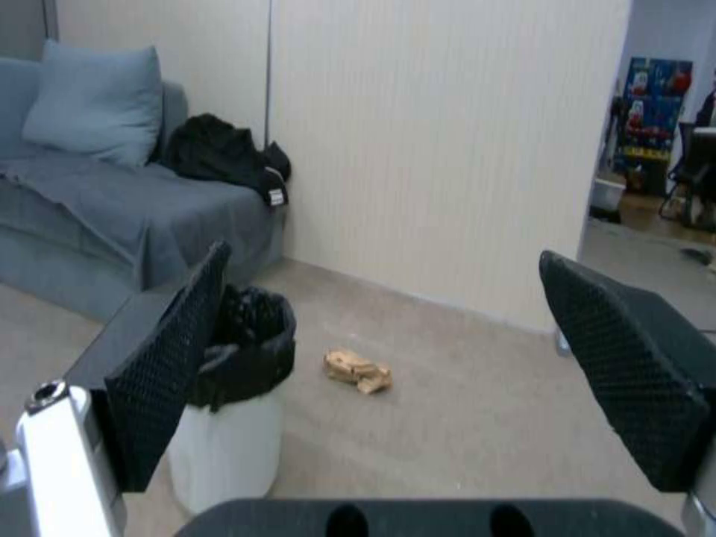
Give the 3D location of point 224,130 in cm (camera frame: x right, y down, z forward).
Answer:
(-58.6, -46.0, 158.6)

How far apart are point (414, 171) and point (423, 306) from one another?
0.41 metres

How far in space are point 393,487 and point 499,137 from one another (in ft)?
3.38

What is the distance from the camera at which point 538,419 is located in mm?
985

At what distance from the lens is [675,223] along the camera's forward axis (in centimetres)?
422.5

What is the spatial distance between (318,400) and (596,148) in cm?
113.6

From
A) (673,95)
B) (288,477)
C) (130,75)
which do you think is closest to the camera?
(288,477)

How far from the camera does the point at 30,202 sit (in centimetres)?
104.9

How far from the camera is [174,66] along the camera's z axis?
1.69 meters

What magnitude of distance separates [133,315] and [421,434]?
87.9 cm

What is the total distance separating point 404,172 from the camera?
1485 millimetres

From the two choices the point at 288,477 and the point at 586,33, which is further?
the point at 586,33

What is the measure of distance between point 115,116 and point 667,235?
176.18 inches

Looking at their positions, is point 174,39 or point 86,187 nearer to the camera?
point 86,187

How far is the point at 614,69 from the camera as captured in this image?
1.21 meters

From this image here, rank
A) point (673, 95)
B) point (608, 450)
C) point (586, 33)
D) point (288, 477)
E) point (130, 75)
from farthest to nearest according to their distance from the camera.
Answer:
point (673, 95) → point (130, 75) → point (586, 33) → point (608, 450) → point (288, 477)

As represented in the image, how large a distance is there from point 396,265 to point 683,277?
2.05 m

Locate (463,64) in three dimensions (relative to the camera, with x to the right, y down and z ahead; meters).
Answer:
(0.382, -0.572, 1.347)

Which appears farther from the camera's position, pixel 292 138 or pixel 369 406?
pixel 292 138

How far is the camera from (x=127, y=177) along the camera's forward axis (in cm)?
127.8

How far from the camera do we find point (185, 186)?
50.17 inches

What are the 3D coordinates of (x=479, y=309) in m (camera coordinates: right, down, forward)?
(0.488, 0.116, 1.495)

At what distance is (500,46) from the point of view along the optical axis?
1.30 meters
